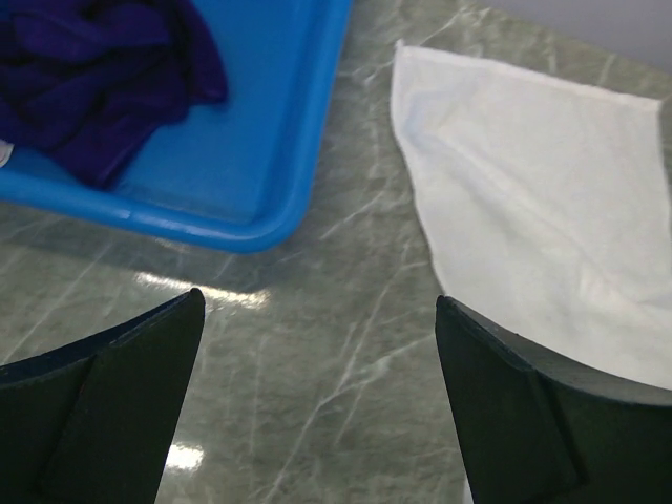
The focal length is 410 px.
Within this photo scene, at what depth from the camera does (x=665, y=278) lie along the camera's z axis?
1.531 feet

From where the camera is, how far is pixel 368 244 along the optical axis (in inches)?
15.81

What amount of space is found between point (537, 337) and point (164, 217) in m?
0.37

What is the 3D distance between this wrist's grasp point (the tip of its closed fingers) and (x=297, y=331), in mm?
230

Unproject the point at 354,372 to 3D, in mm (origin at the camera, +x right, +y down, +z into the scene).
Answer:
(18, 107, 374)

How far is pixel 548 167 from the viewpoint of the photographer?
1.524 feet

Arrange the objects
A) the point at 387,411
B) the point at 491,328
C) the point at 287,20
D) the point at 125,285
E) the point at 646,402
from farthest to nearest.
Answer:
the point at 287,20 → the point at 387,411 → the point at 125,285 → the point at 491,328 → the point at 646,402

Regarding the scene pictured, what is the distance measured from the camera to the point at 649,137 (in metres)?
0.51

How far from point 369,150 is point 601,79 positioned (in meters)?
0.33

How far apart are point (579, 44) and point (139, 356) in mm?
618

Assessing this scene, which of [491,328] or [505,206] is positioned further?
[505,206]

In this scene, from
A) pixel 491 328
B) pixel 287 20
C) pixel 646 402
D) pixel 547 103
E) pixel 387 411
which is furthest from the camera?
pixel 547 103

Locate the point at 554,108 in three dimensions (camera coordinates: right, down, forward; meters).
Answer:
(0.262, -0.173, 0.484)

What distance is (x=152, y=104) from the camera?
362mm

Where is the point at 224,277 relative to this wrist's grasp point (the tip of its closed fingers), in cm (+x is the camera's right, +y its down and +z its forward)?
(-9.3, 0.3, 21.9)

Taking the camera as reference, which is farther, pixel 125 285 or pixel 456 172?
pixel 456 172

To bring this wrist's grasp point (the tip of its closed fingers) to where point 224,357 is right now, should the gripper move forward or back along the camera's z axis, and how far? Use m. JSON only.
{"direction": "forward", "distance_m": 0.205}

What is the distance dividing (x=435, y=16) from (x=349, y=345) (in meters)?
0.39

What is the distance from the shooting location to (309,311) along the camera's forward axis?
14.85 inches

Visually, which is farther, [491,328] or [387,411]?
[387,411]

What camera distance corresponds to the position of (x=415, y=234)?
41.4 centimetres

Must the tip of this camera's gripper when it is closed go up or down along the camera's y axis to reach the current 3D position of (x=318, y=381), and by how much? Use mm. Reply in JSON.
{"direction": "down", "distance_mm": 95}

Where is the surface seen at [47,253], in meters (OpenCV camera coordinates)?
(-0.242, -0.001, 0.343)

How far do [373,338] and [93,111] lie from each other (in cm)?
31.9

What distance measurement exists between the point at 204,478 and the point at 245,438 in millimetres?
43

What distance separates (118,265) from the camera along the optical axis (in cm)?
35.2

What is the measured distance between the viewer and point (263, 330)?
36.6 centimetres
